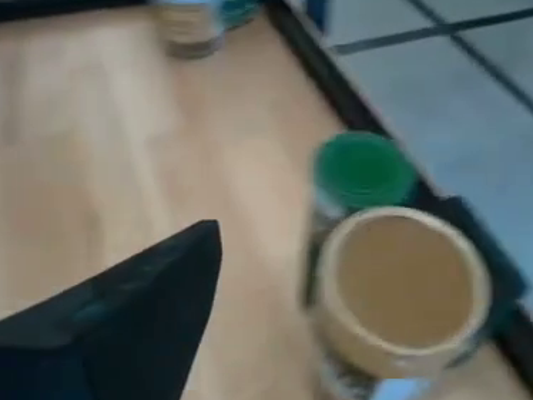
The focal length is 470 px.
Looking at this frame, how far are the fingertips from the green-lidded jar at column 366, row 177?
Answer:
9 centimetres.
